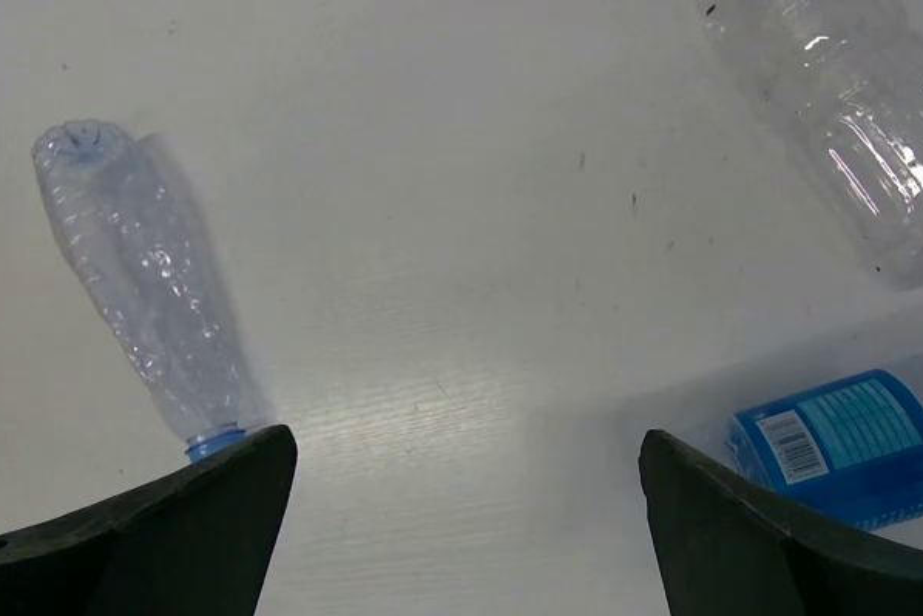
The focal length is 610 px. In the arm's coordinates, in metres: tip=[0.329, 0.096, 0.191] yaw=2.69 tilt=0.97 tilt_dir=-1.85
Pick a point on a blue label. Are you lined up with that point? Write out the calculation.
Blue label: pixel (852, 448)
Where the gripper would land, going straight down: (557, 429)
Gap right in the picture ≈ 0.122 m
Gap up in the picture ≈ -0.005 m
Picture right, in the arm's axes = (cos(yaw), sin(yaw)) = (cos(2.69), sin(2.69)) = (-0.900, 0.436)
Picture up, in the arm's axes = (-sin(yaw), cos(yaw)) = (-0.436, -0.900)
Move = gap right × picture right + gap up × picture up = 0.122 × (-0.900, 0.436) + (-0.005) × (-0.436, -0.900) = (-0.108, 0.058) m
New position = tip + move = (0.329, 0.096) + (-0.108, 0.058) = (0.221, 0.154) m
Length of the move = √((-0.108)² + 0.058²) = 0.123 m
Lined up (within 0.02 m)? 0.123 ≥ 0.02, so no
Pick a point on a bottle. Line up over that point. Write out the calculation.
Bottle: pixel (866, 108)
Where the gripper would land, going straight down: (557, 429)
Gap right in the picture ≈ 0.149 m
Gap up in the picture ≈ 0.152 m
Picture right, in the arm's axes = (cos(yaw), sin(yaw)) = (cos(2.69), sin(2.69)) = (-0.900, 0.436)
Picture up, in the arm's axes = (-sin(yaw), cos(yaw)) = (-0.436, -0.900)
Move = gap right × picture right + gap up × picture up = 0.149 × (-0.900, 0.436) + 0.152 × (-0.436, -0.900) = (-0.200, -0.072) m
New position = tip + move = (0.329, 0.096) + (-0.200, -0.072) = (0.129, 0.024) m
Length of the move = √((-0.200)² + (-0.072)²) = 0.213 m
Lined up before the move (within 0.02 m)? 0.213 ≥ 0.02, so no
